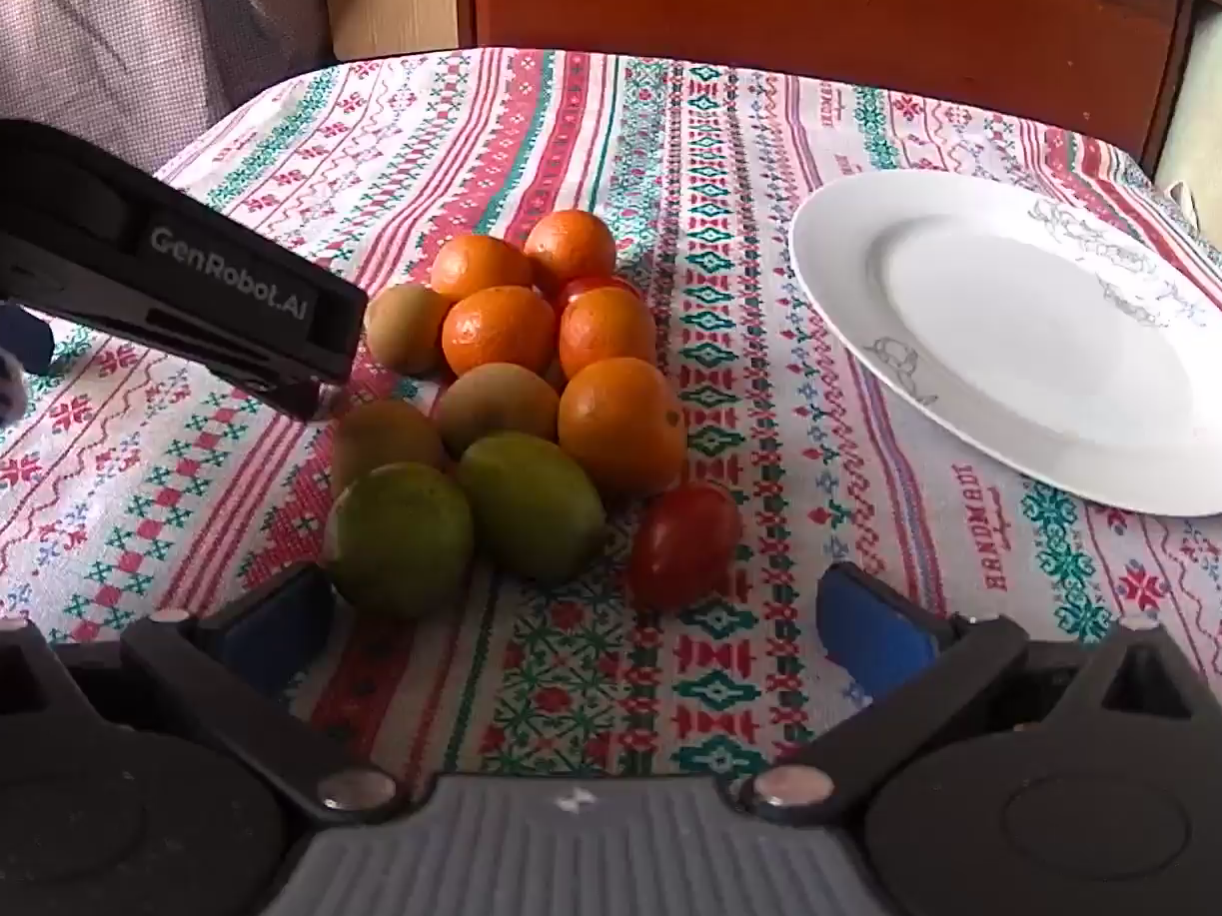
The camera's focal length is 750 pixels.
(1) Could you tell me whether the tomato would fit into a gap 0.053 m wide? Write 1 for yes and 0 for no.
Solution: 1
(2) Compare the depth of the tomato and the empty plate. Which is farther?
Solution: Farther: the empty plate
(3) Report the point-to-point distance between the tablecloth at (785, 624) and the empty plate at (1032, 333).
Solution: Just about 0.16 m.
